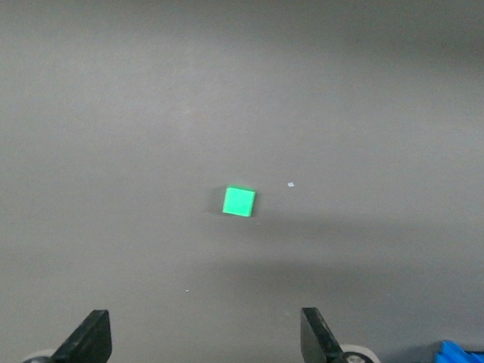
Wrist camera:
Input: Width of the green cube please. [centimeters] Reply in plain English.
Output: It measures about 4.0 cm.
Input: For this image, determine the depth of the green cube. [centimeters] Reply in plain English.
Output: Its depth is about 45.6 cm.
